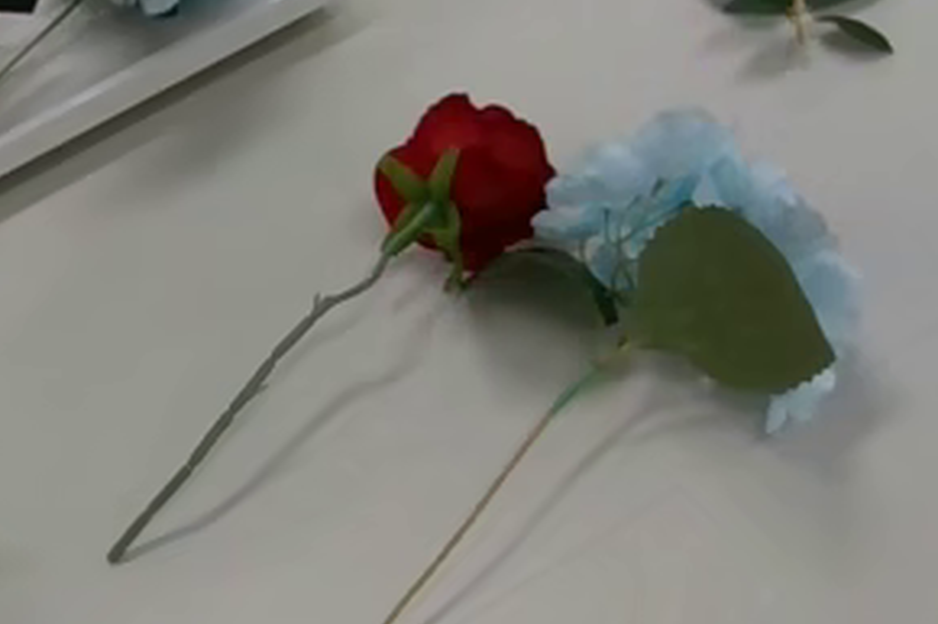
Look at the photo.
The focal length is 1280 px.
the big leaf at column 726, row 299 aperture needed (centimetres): 8.9
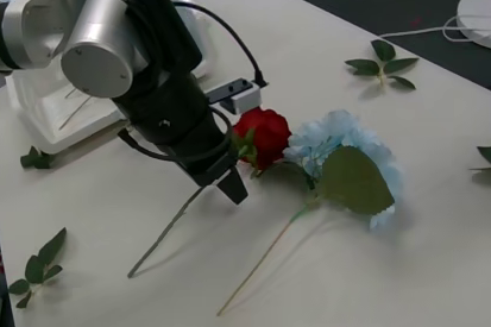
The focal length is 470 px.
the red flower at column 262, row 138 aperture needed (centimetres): 7.4
